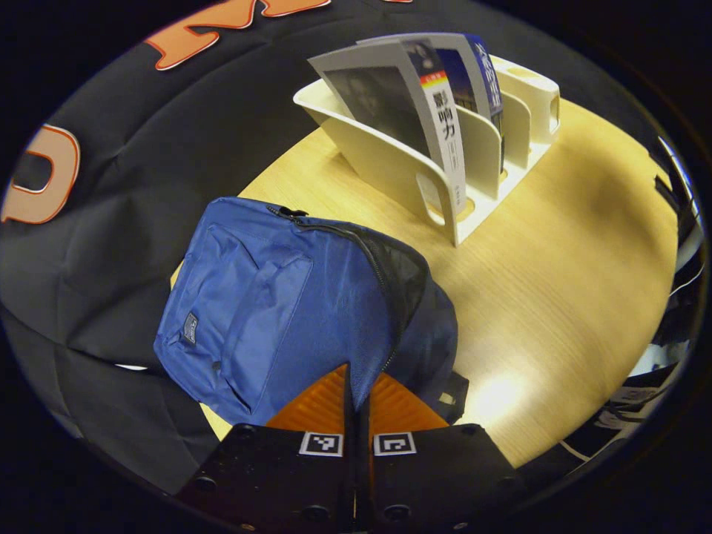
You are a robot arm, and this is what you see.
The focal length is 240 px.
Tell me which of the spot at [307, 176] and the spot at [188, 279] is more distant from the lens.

the spot at [307, 176]

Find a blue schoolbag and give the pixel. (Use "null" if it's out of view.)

[275, 297]

